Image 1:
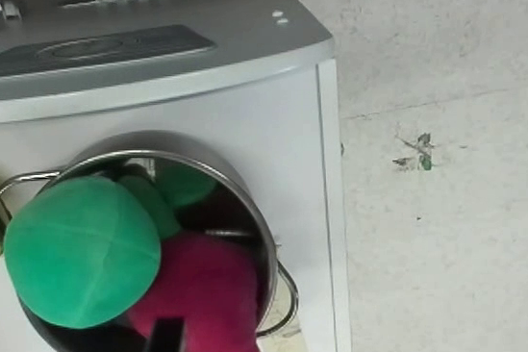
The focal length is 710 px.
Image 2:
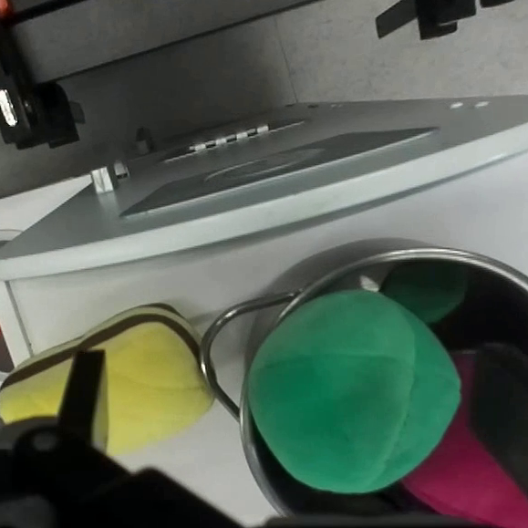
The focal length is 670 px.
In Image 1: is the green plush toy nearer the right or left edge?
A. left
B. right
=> A
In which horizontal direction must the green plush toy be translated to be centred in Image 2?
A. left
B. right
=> A
